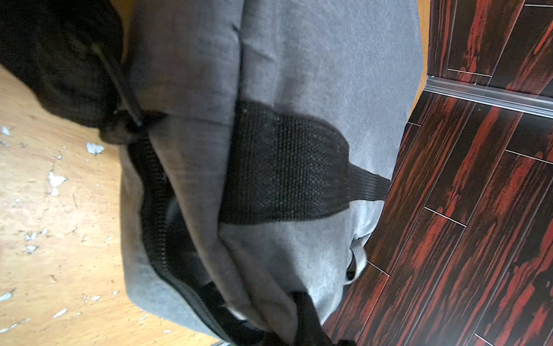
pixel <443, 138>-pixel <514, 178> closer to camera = Pixel <514, 178>
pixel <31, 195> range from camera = 12.9 cm
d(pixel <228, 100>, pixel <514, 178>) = 81.7 cm
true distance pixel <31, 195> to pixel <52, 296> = 7.3 cm
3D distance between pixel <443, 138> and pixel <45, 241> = 86.0 cm
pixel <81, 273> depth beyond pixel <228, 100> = 9.5 cm
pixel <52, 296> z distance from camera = 15.5 cm
